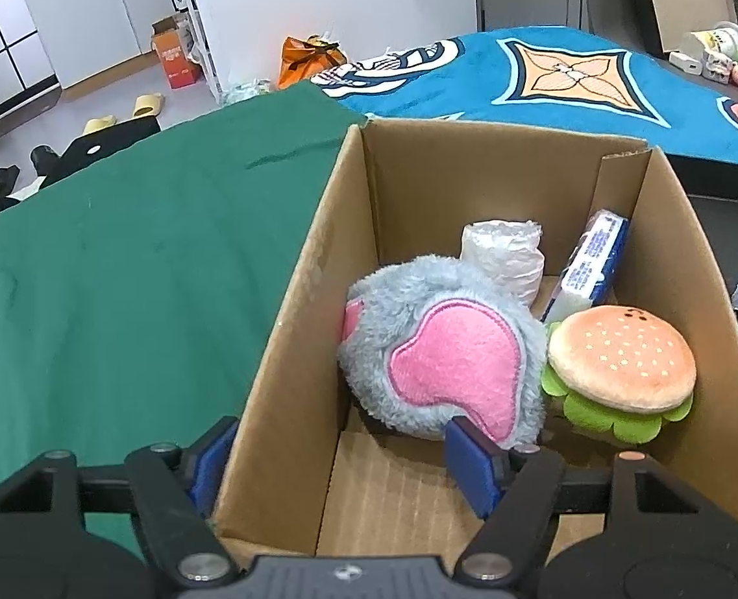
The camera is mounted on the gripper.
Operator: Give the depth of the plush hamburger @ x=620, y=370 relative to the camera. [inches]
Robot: Approximately 5.6 in.
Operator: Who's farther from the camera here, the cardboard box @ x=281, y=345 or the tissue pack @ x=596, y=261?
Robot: Farther: the tissue pack
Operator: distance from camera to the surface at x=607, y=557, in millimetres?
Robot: It's about 57 mm away.
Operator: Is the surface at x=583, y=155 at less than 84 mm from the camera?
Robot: no
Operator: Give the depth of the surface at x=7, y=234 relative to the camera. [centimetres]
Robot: 41.7 cm or so.
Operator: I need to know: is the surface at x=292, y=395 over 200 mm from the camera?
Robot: no
